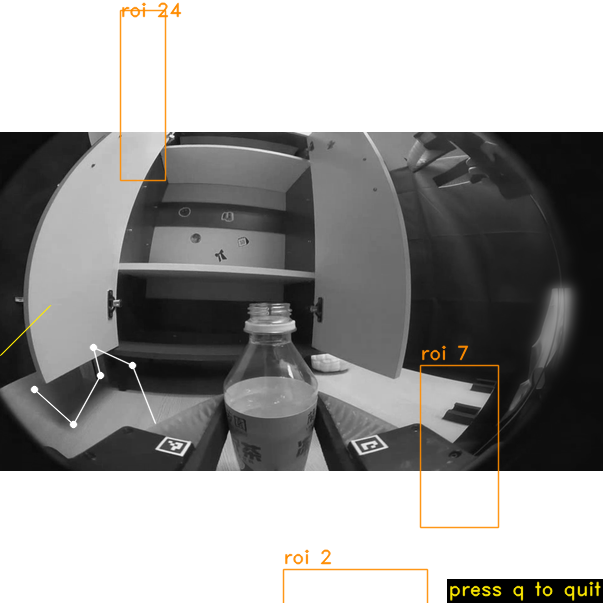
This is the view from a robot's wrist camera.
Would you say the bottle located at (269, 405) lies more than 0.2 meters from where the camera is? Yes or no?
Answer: No.
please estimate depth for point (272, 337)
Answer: 0.114 meters.
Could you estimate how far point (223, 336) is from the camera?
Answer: I'd estimate 0.566 meters.
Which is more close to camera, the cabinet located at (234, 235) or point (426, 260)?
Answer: Should be the cabinet located at (234, 235).
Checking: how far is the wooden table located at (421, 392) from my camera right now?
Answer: The camera is 0.444 meters from the wooden table located at (421, 392).
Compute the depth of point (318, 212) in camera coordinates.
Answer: Roughly 0.477 meters from the viewpoint.
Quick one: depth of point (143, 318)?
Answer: Its depth is about 0.489 meters.
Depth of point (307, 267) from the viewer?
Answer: Looks like 0.564 meters.
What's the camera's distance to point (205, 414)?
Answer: Roughly 0.094 meters.
